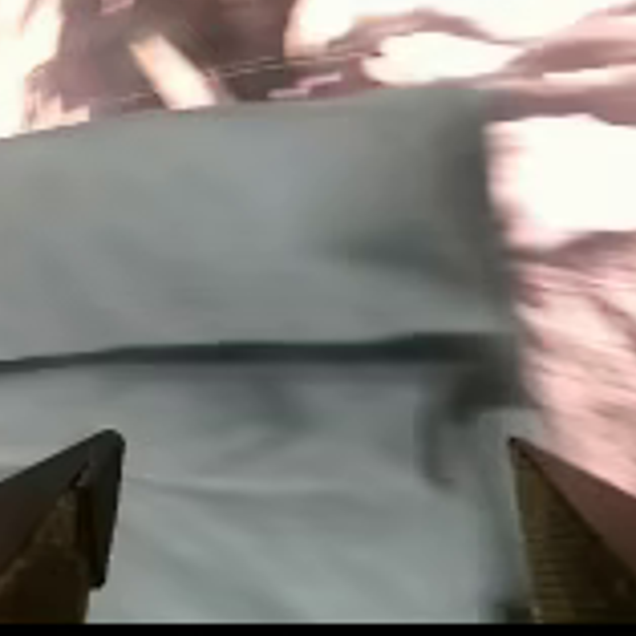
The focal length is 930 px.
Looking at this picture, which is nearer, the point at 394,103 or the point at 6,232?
the point at 394,103

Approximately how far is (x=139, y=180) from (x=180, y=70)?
0.032m

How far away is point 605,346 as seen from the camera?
20.5cm

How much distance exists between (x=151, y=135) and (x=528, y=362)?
0.105 metres

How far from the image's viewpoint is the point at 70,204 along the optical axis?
0.809 ft

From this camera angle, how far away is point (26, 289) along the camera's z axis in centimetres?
26.8

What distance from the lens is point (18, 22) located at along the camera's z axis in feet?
0.744

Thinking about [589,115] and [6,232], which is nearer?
[589,115]

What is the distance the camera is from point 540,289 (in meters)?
0.205

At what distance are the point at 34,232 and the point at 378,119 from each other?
0.109m

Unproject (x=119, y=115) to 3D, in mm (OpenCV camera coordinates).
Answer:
(-49, -50, 229)

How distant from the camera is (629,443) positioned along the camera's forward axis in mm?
214

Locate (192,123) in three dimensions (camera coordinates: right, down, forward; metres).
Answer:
(-0.030, -0.046, 0.220)

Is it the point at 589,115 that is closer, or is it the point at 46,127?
the point at 589,115

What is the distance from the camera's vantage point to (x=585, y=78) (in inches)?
7.03

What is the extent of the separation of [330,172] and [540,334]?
0.060m

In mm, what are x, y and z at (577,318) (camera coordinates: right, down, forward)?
(56, 0, 204)

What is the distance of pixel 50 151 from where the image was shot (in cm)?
24.1

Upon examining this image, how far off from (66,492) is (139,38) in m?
0.147

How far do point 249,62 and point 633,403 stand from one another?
0.375 feet

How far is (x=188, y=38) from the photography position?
210 millimetres
